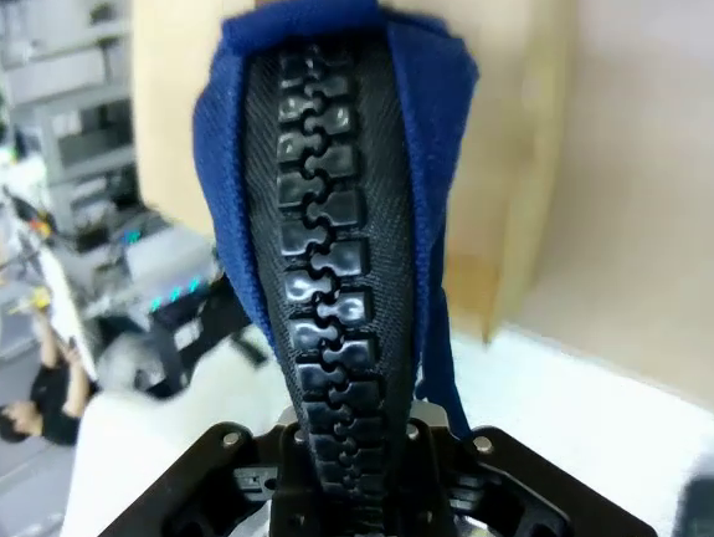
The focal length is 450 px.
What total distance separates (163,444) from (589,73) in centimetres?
45.2

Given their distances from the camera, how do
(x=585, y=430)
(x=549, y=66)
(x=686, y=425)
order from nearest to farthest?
(x=549, y=66) < (x=686, y=425) < (x=585, y=430)

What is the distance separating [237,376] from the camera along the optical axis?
0.473m

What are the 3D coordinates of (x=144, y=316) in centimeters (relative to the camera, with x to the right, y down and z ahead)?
(-103.9, 23.5, 205.3)

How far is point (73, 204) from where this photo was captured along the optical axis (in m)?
1.597

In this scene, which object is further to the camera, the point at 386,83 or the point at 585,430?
the point at 585,430

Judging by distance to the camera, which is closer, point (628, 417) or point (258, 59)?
point (258, 59)

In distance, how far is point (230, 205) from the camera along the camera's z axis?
0.074 meters

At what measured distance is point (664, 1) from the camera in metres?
0.184

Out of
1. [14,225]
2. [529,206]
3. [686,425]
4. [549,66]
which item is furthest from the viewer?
[14,225]

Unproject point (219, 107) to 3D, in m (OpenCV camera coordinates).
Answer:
(-0.024, -0.028, 0.073)

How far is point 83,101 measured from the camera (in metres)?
1.531

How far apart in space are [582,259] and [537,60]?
150 mm

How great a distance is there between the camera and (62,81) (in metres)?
2.240

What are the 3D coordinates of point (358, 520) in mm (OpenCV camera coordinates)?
(1, 56, 90)

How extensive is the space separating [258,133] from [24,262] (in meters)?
2.660

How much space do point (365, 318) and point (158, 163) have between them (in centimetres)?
39.8

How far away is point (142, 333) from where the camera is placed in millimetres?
2159

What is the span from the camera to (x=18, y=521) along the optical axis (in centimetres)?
220.1

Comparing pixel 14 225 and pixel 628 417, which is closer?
pixel 628 417

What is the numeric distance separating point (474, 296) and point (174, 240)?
2.059 metres

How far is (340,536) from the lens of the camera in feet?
0.294

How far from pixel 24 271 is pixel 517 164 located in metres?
2.665
